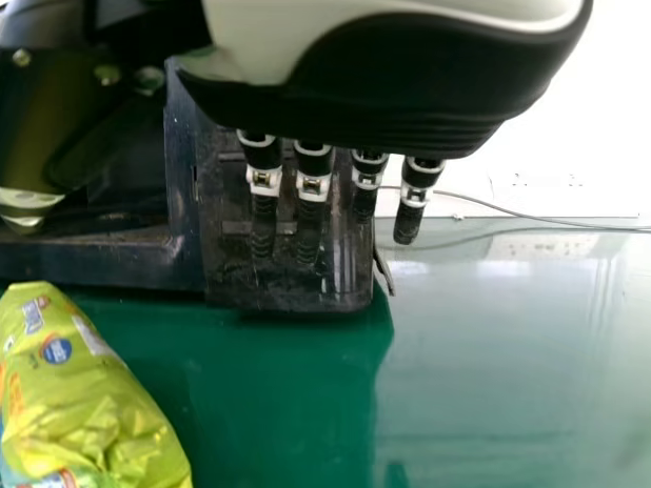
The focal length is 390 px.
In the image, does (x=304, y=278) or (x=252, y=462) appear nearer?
(x=252, y=462)

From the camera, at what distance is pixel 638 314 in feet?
0.714

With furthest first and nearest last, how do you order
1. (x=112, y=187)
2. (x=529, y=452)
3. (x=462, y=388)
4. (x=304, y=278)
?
(x=112, y=187) > (x=304, y=278) > (x=462, y=388) > (x=529, y=452)

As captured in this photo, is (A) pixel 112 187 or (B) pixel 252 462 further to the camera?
(A) pixel 112 187

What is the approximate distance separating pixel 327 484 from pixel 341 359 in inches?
3.61

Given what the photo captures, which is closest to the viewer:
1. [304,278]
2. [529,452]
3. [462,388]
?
[529,452]

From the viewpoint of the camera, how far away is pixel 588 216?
2.321 ft

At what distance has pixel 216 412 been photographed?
15.7cm

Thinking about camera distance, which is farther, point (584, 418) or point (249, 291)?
point (249, 291)

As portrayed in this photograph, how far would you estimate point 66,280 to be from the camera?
283 mm

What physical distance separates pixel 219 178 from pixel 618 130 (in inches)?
33.68

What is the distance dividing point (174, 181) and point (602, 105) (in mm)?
852

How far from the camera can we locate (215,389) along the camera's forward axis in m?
0.175

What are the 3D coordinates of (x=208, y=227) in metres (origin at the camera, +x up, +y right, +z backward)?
(0.010, -0.075, -0.241)

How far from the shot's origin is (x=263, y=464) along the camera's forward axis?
0.127 m

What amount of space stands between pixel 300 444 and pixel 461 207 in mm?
686

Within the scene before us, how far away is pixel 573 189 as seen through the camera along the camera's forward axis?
712 millimetres

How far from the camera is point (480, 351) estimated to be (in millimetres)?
207

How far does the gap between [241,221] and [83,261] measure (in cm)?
15.2

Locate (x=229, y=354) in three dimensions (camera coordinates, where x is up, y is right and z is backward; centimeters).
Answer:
(-6.3, -5.5, -21.0)

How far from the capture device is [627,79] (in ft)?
2.075

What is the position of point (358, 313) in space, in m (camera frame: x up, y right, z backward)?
(-0.049, 0.023, -0.268)

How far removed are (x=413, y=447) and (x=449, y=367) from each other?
0.067 metres
